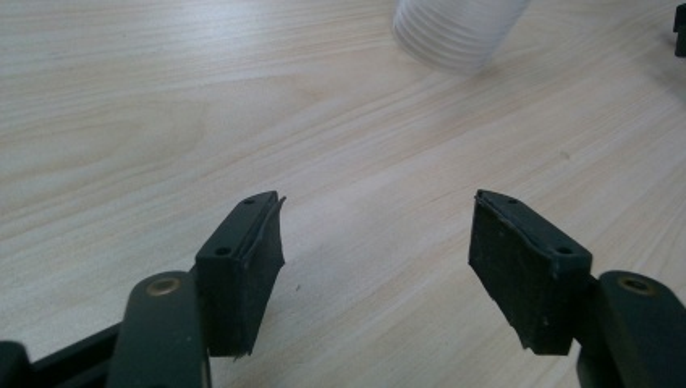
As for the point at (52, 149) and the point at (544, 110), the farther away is the point at (544, 110).
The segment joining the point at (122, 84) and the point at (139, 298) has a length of 13 cm.
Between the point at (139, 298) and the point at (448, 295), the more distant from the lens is the point at (448, 295).
